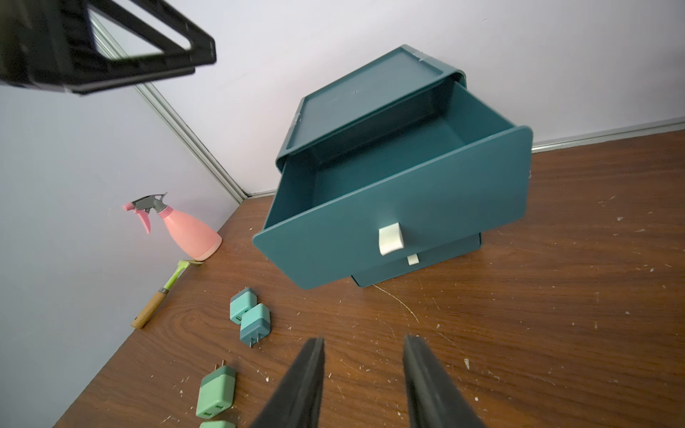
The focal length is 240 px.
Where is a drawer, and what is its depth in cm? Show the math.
Pixel: (431, 170)
Endpoints: (253, 237), (530, 129)
Apparent span = √((530 − 253)² + (237 − 129)²) = 297 px
True span ≈ 18.3 cm
Distance from the camera = focal length × true span ÷ apparent span = 240 × 18.3 ÷ 297 = 14.8 cm
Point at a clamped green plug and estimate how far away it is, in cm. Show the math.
Pixel: (217, 385)
Endpoints: (200, 387), (234, 392)
Apparent span = √((234 − 200)² + (392 − 387)²) = 34 px
True span ≈ 4.9 cm
Distance from the camera = focal length × true span ÷ apparent span = 240 × 4.9 ÷ 34 = 34.6 cm
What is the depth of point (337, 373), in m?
0.302
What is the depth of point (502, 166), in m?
0.148
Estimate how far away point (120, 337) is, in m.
0.567
